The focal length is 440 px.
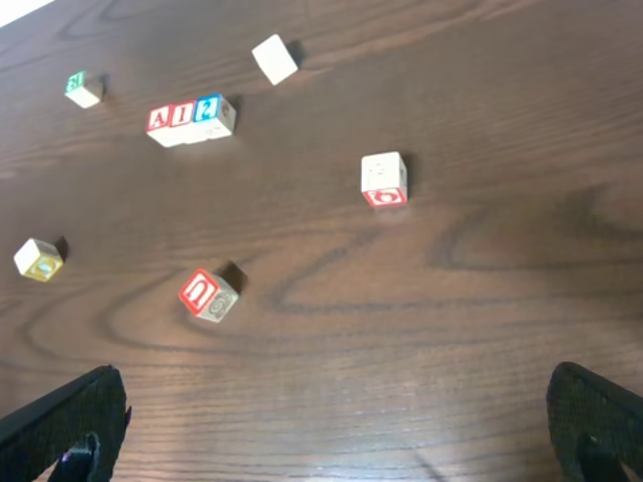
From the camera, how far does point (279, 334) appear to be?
0.350 metres

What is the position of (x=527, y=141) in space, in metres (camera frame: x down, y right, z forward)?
(-0.076, 0.156, 0.324)

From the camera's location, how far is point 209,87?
485 millimetres

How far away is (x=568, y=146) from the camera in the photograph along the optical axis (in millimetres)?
311

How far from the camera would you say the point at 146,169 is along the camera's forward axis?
1.569 ft

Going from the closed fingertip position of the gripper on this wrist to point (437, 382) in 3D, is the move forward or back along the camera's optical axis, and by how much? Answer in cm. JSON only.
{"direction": "forward", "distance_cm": 19.7}

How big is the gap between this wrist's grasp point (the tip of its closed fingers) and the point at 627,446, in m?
0.055

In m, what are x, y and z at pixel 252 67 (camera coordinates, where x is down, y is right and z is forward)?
(-0.188, -0.074, 0.469)

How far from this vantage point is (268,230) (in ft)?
1.274

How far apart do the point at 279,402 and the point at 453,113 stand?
0.886 ft

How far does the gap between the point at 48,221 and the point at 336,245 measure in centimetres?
36.9

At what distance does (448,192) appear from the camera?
335 mm

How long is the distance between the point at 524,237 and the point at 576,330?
6.9 cm

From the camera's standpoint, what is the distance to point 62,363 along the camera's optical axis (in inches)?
16.98

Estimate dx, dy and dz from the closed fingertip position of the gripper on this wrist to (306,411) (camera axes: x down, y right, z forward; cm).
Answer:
(9.1, -1.3, 22.6)

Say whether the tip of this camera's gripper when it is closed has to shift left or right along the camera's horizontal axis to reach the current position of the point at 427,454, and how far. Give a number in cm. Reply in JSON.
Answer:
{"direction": "right", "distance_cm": 6.8}

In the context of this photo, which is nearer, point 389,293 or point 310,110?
point 389,293

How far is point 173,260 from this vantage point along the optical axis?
42.0 cm

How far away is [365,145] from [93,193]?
0.324 meters

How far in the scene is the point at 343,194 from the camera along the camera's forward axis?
1.217 ft

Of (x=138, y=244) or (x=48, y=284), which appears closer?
(x=138, y=244)

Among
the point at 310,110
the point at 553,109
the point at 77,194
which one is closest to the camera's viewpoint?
the point at 553,109

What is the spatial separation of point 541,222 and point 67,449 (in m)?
0.303

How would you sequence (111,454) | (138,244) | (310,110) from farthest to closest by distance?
(138,244), (310,110), (111,454)

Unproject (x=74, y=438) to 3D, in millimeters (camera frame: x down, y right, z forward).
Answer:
(36, -45, 79)

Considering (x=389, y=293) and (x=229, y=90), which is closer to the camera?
(x=389, y=293)

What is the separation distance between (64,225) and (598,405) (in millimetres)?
547
